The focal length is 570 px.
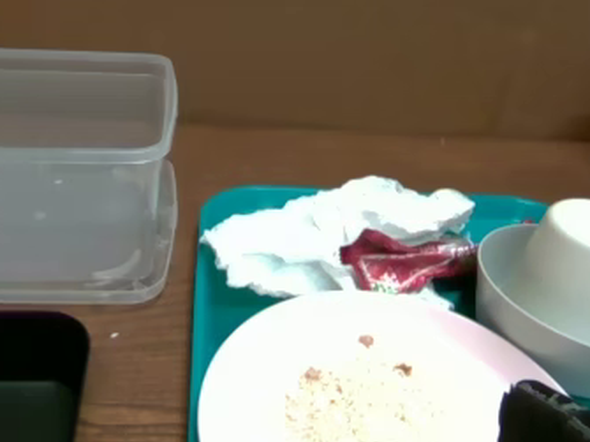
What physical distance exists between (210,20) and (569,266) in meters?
0.388

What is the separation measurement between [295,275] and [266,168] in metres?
0.180

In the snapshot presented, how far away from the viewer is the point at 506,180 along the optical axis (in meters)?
0.571

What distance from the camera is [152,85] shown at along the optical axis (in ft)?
1.493

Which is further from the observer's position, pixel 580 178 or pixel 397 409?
pixel 580 178

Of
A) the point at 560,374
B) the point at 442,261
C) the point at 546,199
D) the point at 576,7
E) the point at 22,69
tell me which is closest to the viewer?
the point at 560,374

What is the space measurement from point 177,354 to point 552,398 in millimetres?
261

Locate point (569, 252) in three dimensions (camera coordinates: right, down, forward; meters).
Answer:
(0.145, 0.016, 0.321)

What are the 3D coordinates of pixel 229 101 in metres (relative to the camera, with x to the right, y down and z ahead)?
(-0.070, -0.127, 0.597)

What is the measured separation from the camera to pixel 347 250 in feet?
1.319

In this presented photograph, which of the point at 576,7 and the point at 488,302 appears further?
the point at 576,7

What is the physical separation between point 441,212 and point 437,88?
0.796ft

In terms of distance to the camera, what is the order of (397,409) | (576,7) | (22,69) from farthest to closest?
(576,7), (22,69), (397,409)

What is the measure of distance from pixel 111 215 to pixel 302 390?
0.147m

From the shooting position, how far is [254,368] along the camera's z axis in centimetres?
30.2

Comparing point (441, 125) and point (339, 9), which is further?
point (441, 125)

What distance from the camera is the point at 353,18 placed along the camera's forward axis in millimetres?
565

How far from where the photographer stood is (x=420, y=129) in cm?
64.6

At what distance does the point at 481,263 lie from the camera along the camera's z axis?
35.9 cm

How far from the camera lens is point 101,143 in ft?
1.580

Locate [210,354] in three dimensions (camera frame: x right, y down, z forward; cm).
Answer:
(-4.8, 7.5, 32.2)

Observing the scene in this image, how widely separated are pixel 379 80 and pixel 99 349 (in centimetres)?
41.3

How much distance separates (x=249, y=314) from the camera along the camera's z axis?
1.172ft
